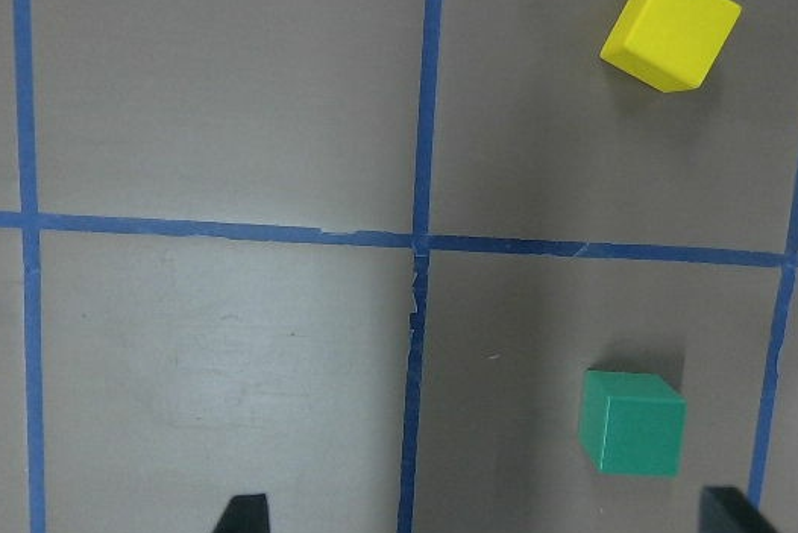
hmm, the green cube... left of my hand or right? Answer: right
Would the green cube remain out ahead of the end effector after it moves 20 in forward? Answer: no
